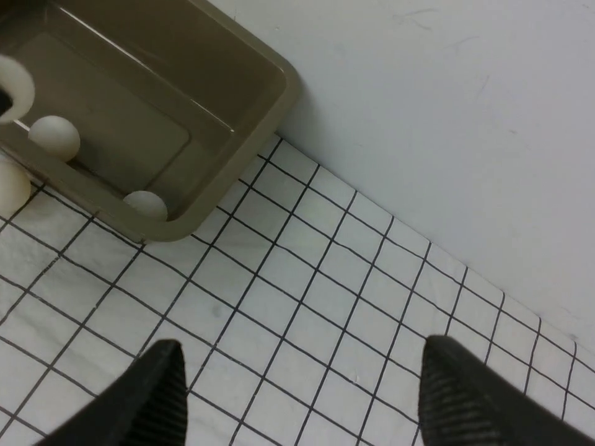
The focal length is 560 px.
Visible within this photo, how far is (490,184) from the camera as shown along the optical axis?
1.733 ft

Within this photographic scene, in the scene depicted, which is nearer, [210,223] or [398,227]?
[210,223]

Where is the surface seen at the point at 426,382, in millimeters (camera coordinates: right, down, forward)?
(26, 32, 114)

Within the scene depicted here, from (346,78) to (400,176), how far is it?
11.7 centimetres

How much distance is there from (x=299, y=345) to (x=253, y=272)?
7.8cm

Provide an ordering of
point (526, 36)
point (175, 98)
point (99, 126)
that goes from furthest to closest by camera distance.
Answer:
point (175, 98)
point (99, 126)
point (526, 36)

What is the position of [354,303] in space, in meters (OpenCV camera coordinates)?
(0.055, 0.078, 0.545)

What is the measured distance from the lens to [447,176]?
21.44 inches

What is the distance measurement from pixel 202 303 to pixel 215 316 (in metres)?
0.016

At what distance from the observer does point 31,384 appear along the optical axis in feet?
1.329

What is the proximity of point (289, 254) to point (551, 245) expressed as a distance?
0.825 ft

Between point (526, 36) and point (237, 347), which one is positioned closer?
point (526, 36)

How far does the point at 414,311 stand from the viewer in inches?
22.36

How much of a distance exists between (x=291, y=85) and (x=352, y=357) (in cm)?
25.6

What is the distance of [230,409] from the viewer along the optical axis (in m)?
0.453

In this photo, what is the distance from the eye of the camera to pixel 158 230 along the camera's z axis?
1.313ft

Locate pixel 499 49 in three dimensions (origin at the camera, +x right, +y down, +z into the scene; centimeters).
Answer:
(15.3, -13.2, 43.4)

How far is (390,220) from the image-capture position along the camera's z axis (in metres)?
0.609

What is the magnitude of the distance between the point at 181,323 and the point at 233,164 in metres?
0.141

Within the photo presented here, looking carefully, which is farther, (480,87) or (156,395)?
(480,87)

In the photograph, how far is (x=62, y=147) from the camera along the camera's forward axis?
46.5 centimetres

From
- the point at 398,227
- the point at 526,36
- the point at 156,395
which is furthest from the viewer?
the point at 398,227

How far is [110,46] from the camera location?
1.842ft
